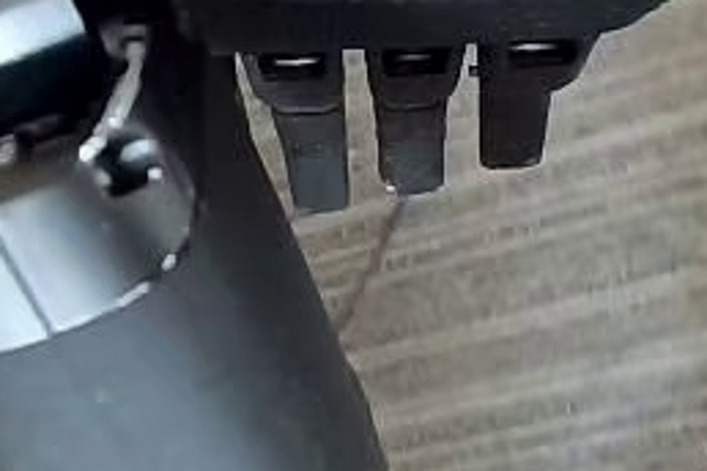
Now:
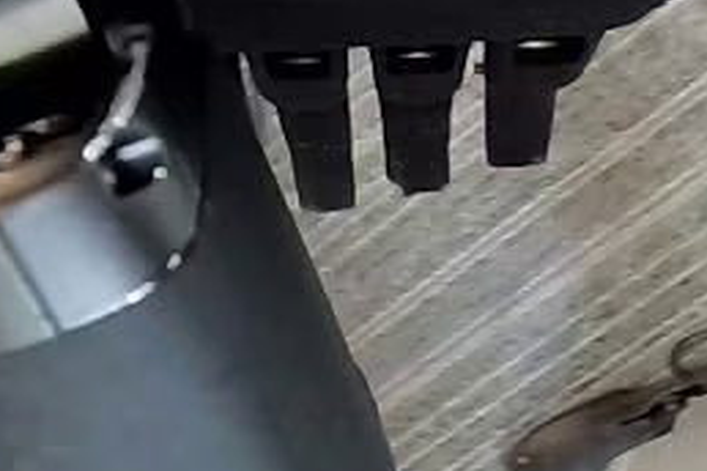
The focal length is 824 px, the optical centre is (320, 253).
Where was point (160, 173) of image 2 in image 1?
on the gripper
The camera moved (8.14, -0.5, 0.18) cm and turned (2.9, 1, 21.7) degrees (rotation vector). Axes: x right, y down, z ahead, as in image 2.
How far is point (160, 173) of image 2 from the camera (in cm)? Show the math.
Same point in image 1: it moves with the camera, so can't triangulate
Depth ≈ 6.7 cm
